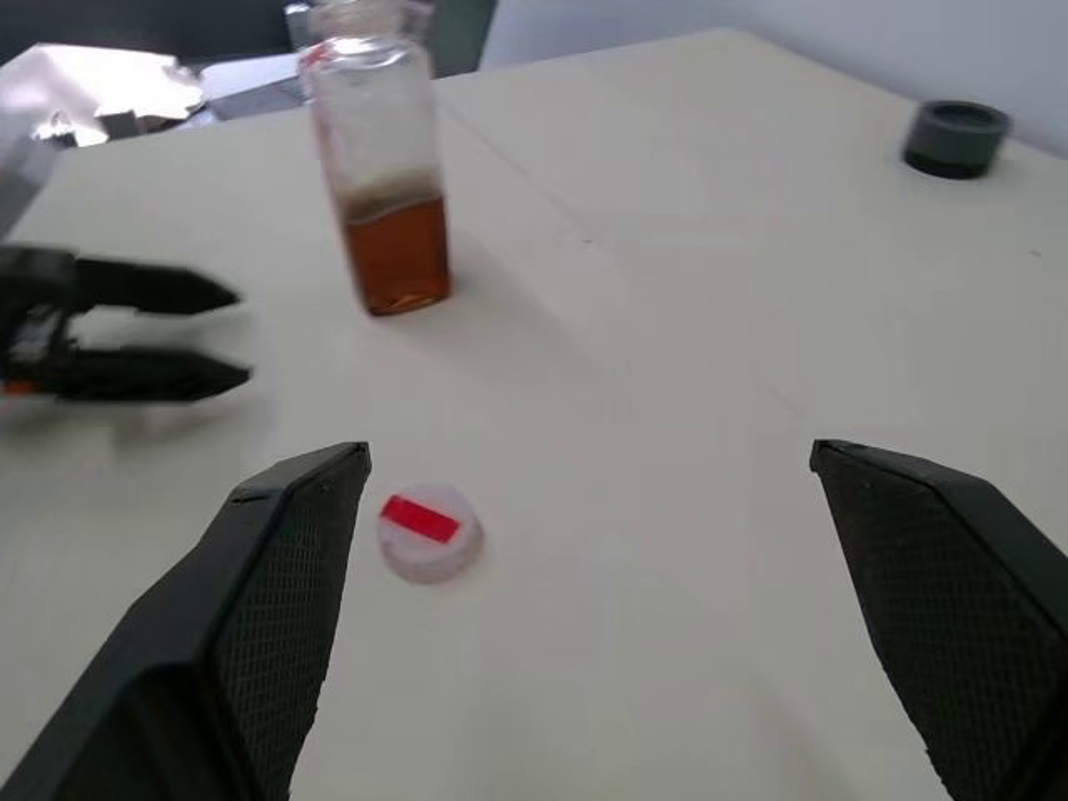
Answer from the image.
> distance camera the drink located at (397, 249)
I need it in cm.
About 36.5 centimeters.
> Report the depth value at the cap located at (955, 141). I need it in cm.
Approximately 48.4 centimeters.
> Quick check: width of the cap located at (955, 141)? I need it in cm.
That'd be about 6.4 centimeters.
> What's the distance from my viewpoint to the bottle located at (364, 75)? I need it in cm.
Estimated at 30.3 centimeters.
